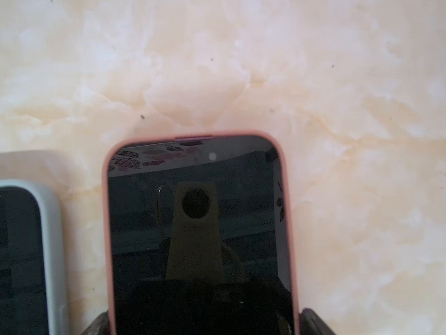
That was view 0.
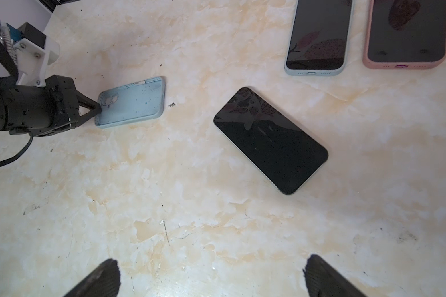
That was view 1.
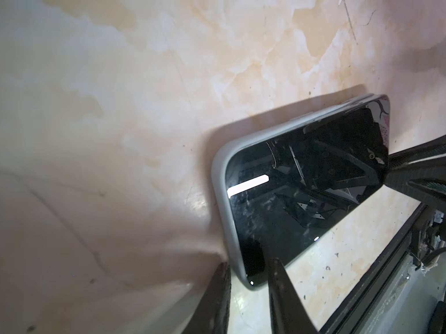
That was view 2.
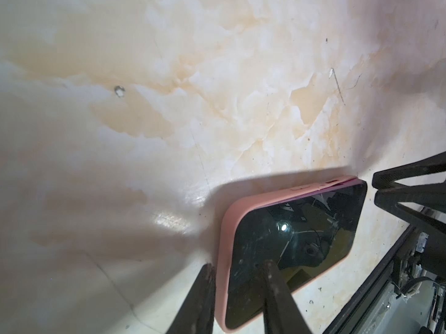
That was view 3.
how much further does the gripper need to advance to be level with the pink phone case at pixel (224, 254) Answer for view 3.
12 millimeters
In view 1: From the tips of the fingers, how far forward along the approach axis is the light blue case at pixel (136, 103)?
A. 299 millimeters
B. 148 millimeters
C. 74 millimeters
A
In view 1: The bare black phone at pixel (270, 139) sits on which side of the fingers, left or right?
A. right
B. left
A
